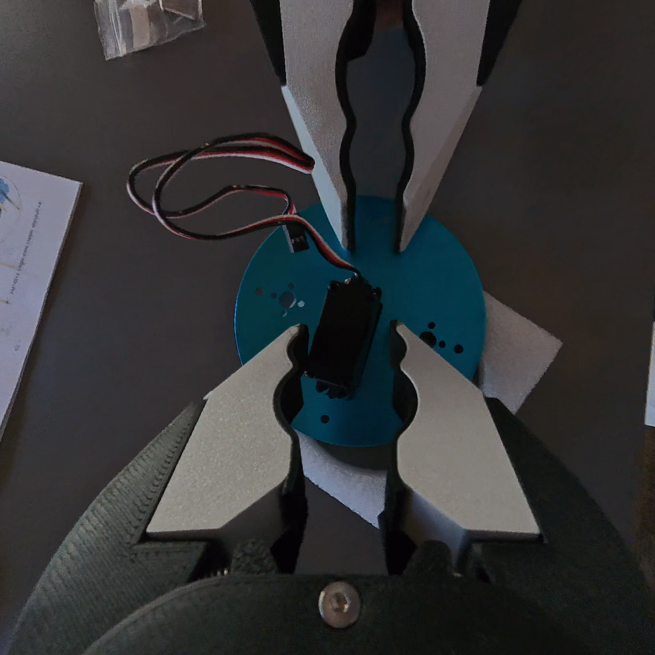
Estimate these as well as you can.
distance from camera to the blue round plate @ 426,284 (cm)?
approximately 16.6 cm
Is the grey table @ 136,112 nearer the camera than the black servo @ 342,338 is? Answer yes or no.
no
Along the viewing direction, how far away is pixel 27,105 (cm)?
approximately 24.5 cm
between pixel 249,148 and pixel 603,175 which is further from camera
pixel 603,175
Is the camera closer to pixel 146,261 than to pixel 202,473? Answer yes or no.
no
